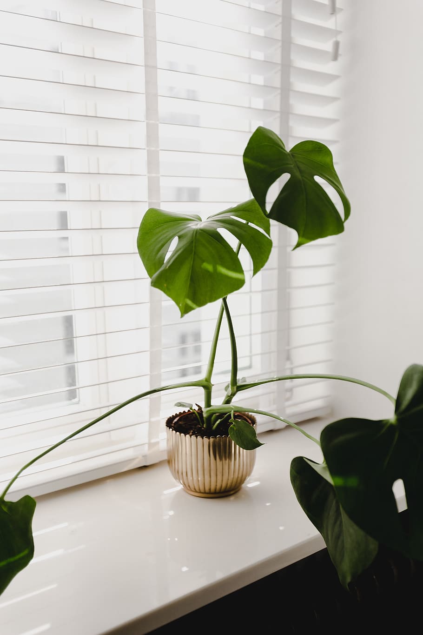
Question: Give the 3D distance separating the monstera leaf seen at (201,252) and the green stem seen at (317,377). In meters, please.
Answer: 0.34 m

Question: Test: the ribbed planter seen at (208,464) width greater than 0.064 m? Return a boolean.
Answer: true

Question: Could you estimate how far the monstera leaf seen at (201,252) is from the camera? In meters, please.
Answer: 1.08 m

